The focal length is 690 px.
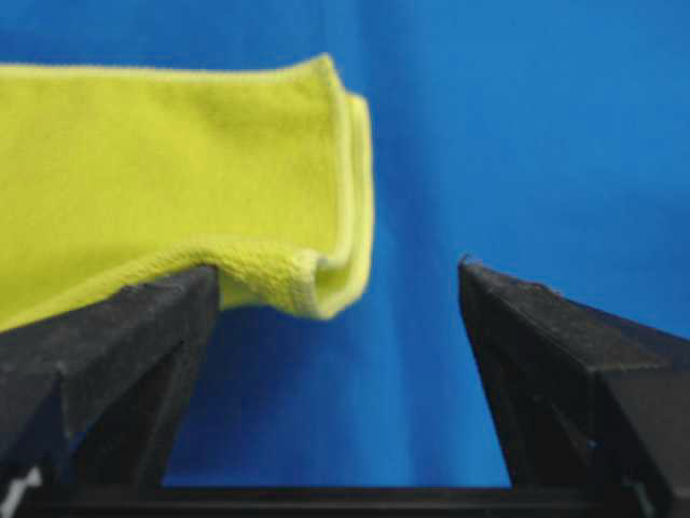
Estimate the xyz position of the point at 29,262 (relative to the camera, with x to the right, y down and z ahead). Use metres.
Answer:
(-0.078, 0.002, 0.177)

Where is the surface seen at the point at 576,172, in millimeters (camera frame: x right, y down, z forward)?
(74, -25, 207)

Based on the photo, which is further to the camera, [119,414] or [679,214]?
[679,214]

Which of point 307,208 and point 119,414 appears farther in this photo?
point 307,208

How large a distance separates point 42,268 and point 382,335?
9.3cm

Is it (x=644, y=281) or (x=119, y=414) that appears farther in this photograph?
(x=644, y=281)

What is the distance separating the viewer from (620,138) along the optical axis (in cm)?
21.0

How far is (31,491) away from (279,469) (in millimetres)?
103

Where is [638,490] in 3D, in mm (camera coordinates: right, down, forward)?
(38, 29, 84)

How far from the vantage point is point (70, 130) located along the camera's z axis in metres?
0.19

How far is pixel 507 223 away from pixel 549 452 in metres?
0.09

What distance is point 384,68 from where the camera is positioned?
214mm

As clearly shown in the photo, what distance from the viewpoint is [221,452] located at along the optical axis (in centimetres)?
18.2

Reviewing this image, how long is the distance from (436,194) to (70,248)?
10.4 cm

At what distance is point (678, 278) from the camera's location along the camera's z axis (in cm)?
20.3

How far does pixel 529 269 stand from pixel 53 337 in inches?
5.49

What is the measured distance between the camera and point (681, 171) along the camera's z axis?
0.684ft

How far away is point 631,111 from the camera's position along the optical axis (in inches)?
8.34

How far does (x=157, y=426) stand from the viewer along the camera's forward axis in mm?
129

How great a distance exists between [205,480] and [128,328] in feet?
0.27

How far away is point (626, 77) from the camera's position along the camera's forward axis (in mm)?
214
